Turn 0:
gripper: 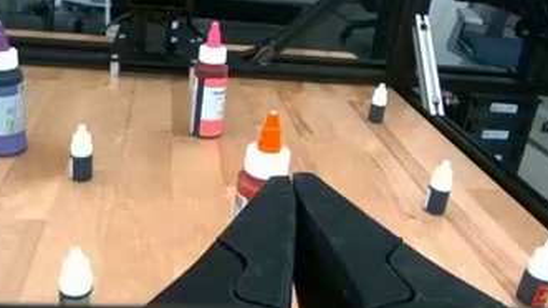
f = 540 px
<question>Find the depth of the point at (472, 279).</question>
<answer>41.4 cm or so.</answer>
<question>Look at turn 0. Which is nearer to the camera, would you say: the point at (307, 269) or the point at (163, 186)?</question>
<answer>The point at (307, 269) is the nearer one.</answer>
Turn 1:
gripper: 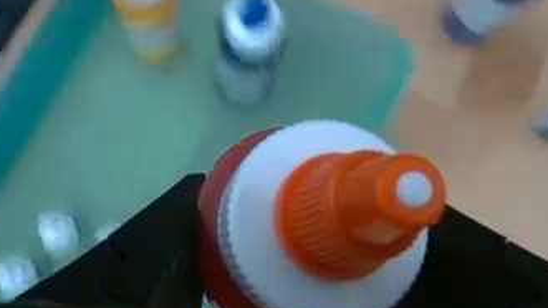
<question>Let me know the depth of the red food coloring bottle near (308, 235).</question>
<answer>Roughly 6.8 cm.</answer>
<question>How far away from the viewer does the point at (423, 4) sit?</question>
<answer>Depth: 36.7 cm.</answer>
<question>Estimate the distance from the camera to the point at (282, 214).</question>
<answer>Estimated at 7.3 cm.</answer>
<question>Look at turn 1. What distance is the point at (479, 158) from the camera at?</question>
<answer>Roughly 34.9 cm from the viewpoint.</answer>
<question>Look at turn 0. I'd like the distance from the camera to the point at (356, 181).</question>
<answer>It's 53.1 cm away.</answer>
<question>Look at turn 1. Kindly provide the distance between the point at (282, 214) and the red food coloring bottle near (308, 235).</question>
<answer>About 0.6 cm, straight-line.</answer>
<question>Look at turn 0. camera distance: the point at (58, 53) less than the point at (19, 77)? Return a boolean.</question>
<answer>False</answer>
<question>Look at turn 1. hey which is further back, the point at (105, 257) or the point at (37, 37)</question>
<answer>The farther one is the point at (37, 37).</answer>
